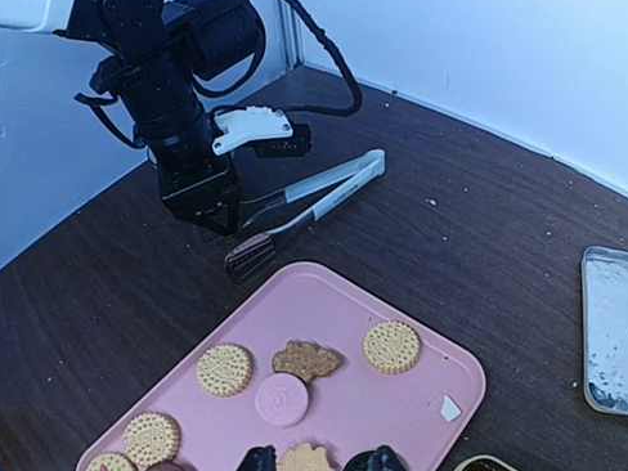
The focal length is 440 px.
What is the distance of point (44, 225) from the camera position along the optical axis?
0.55m

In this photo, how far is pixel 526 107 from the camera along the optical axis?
1.742 ft

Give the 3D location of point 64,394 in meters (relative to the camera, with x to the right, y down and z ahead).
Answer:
(-0.237, 0.152, 0.352)

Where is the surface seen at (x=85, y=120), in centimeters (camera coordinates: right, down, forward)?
(-31.8, -16.0, 53.8)

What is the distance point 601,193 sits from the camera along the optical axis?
47.1 centimetres

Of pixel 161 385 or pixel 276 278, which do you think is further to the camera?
pixel 276 278

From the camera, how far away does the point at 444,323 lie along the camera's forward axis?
14.89 inches

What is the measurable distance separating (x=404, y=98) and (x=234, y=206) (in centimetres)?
37.2

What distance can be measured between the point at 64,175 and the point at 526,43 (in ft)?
2.13

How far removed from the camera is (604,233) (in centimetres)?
42.9

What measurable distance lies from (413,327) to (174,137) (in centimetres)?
25.8

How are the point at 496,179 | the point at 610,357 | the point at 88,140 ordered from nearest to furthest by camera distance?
the point at 610,357
the point at 496,179
the point at 88,140

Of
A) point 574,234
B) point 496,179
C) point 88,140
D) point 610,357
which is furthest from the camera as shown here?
point 88,140

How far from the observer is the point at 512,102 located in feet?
1.78

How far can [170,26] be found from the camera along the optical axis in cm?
28.7

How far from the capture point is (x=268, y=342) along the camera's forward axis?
378 mm

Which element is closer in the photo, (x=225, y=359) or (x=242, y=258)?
(x=225, y=359)

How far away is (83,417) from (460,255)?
39.8 centimetres

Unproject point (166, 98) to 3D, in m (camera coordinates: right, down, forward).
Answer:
(-0.113, -0.105, 0.312)

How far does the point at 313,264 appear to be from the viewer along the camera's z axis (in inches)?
16.60

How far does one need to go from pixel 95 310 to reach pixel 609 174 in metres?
0.65

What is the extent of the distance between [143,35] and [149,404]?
0.969ft

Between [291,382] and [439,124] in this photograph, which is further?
[439,124]
